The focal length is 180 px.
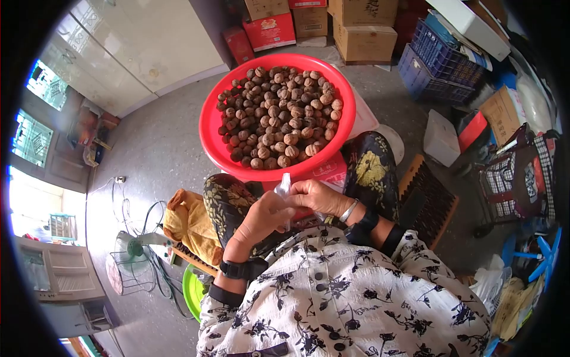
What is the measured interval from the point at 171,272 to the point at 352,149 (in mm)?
1276

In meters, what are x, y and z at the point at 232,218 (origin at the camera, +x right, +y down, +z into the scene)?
(-0.148, 0.095, 0.454)

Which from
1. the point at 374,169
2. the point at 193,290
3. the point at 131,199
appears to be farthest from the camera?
the point at 131,199

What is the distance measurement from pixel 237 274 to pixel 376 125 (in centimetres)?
63.6

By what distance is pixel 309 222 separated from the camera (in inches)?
21.46

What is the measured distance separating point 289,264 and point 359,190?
25.4 cm

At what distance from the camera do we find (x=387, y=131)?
75.8 centimetres

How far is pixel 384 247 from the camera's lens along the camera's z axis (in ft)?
1.443

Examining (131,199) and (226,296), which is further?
(131,199)

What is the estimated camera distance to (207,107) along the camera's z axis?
54.1 centimetres

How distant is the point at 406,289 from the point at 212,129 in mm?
646

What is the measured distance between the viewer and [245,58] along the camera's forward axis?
116.0 centimetres

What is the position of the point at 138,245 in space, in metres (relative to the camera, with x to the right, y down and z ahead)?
(-0.808, 0.340, 0.685)

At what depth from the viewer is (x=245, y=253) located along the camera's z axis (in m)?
0.336

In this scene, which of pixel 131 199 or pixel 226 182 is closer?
pixel 226 182

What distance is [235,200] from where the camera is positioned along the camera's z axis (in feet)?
1.533

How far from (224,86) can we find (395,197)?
66.3 cm

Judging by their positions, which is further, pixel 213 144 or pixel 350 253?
pixel 213 144

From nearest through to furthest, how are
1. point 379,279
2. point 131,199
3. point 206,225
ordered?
point 379,279 → point 206,225 → point 131,199

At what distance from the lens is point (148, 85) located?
3.969ft

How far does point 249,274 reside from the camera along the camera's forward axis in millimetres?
338

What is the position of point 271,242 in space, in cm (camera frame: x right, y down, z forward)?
(-4.5, 15.4, 44.5)

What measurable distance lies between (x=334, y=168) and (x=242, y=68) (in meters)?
0.505
